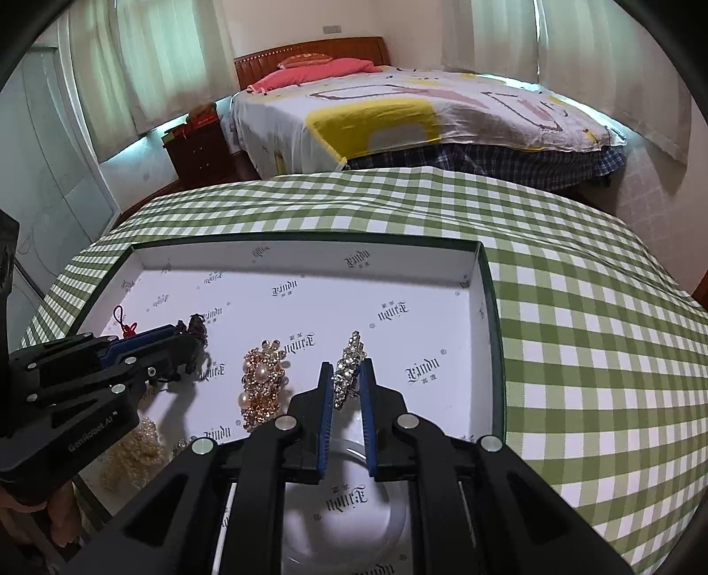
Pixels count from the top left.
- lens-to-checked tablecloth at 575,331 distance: 129 millimetres
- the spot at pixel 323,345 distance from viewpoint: 152 millimetres
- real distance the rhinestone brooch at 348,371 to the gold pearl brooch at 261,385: 45 millimetres
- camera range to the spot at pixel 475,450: 62 millimetres
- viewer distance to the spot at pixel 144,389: 102 millimetres
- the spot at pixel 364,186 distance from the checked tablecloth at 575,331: 266 millimetres
